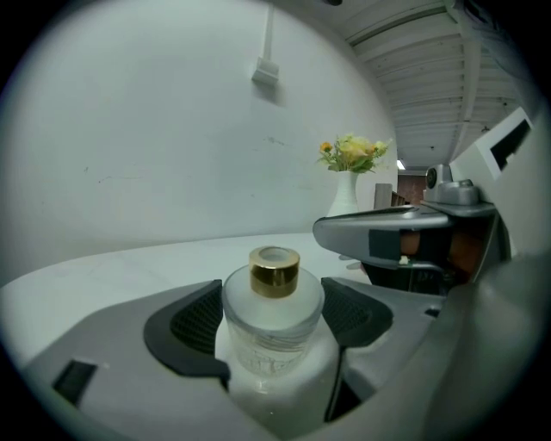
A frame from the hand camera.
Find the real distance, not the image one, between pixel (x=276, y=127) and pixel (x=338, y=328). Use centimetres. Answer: 52.0
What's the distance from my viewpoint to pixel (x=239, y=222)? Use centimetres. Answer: 39.2
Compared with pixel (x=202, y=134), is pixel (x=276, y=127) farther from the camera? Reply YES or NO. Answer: YES
